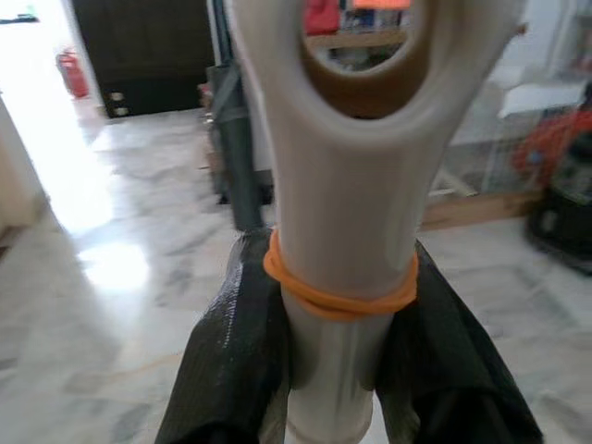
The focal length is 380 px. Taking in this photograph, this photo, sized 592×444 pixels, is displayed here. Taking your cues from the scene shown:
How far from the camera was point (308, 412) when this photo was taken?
0.273ft

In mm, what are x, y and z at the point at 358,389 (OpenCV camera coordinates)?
(13, 36, 79)

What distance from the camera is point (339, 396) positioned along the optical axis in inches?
3.11

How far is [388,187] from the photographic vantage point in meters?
0.075

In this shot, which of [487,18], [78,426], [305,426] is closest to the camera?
[487,18]

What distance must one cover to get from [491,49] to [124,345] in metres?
1.092

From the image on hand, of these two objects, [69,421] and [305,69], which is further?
[69,421]

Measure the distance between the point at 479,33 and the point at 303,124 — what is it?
3.2cm

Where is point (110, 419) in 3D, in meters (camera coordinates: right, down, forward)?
(-0.410, 0.438, 0.824)

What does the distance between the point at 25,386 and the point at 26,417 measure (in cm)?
8.5

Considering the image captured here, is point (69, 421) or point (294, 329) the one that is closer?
point (294, 329)

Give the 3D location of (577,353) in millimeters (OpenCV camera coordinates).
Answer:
(675, 325, 909)

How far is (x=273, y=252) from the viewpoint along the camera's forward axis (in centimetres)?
6.4

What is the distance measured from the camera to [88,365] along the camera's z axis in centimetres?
92.9

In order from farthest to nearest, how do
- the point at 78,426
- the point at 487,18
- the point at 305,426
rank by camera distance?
the point at 78,426, the point at 305,426, the point at 487,18

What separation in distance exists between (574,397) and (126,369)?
1034 mm

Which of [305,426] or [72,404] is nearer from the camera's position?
[305,426]

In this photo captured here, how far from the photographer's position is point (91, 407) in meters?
0.845

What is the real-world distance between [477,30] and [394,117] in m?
0.019

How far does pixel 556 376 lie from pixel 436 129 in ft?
3.444

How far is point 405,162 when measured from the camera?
0.072 metres

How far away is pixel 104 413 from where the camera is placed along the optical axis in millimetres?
835

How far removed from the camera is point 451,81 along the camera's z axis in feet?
0.221
